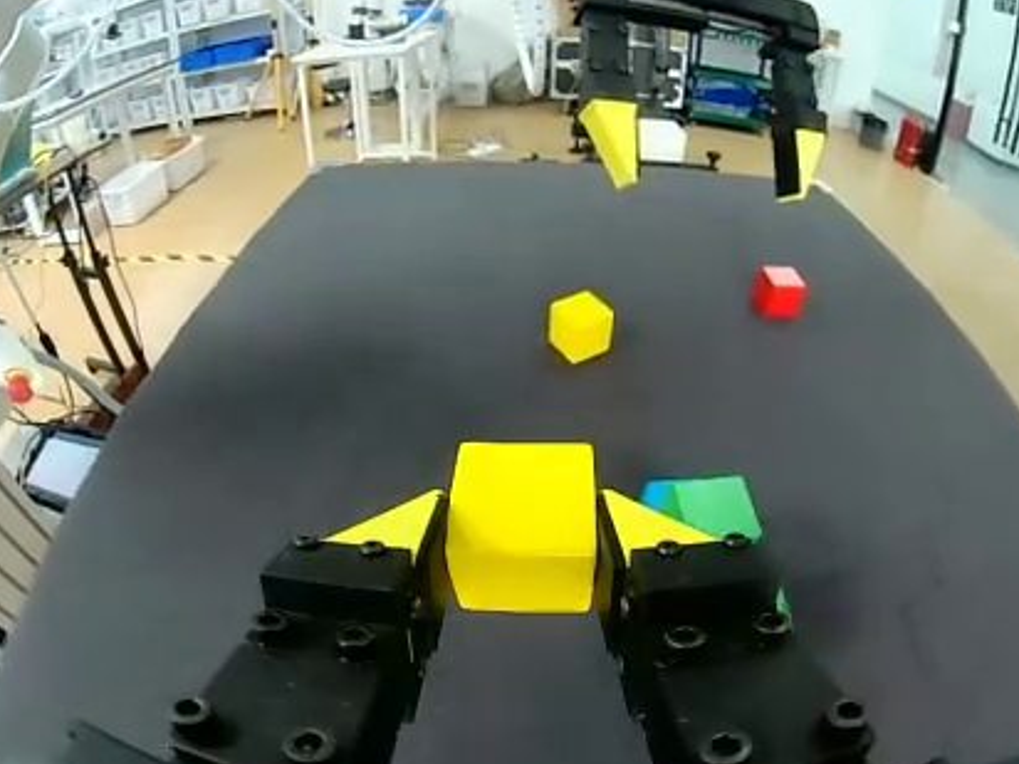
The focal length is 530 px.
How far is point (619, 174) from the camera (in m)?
0.22
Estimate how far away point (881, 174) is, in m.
3.17
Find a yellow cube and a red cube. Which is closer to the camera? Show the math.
Yellow cube: at (582, 320), depth ≈ 32.6 cm
Red cube: at (780, 288), depth ≈ 37.0 cm
Compare the depths: 32.6 < 37.0
Closer to the camera: yellow cube
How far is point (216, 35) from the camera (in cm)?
349.7
